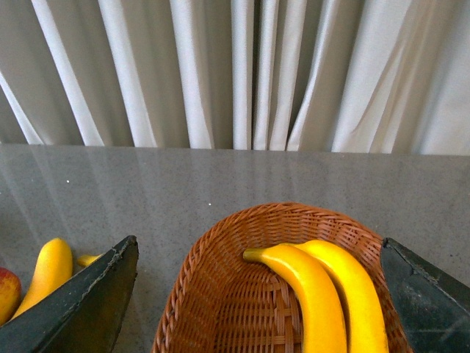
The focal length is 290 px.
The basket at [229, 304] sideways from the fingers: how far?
1.5 cm left
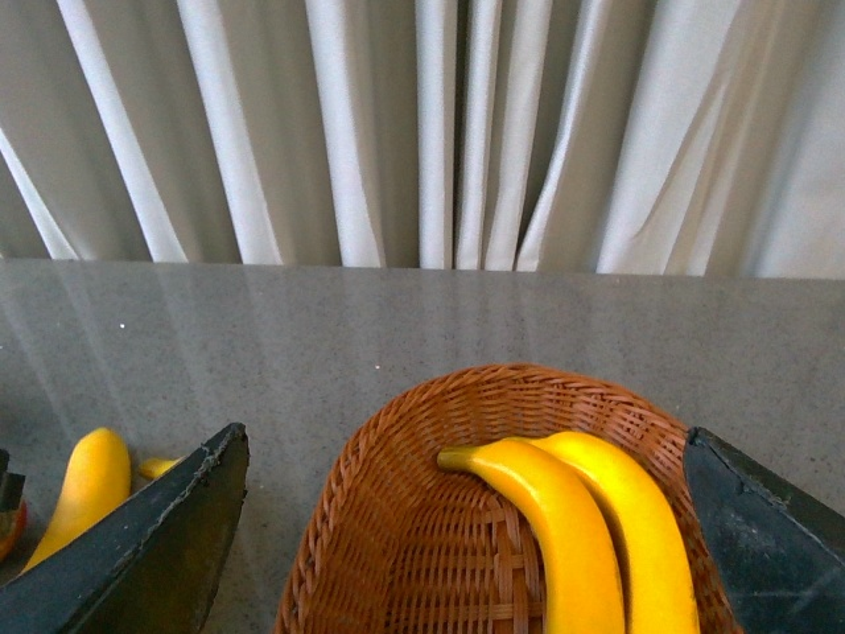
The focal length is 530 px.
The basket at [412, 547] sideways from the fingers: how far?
1.5 cm left
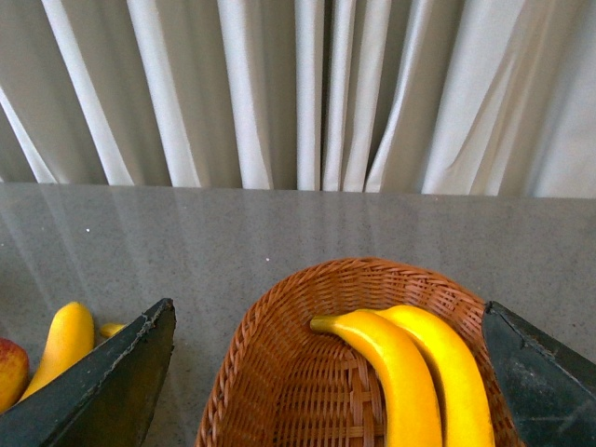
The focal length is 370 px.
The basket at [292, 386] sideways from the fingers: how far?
1.3 cm left
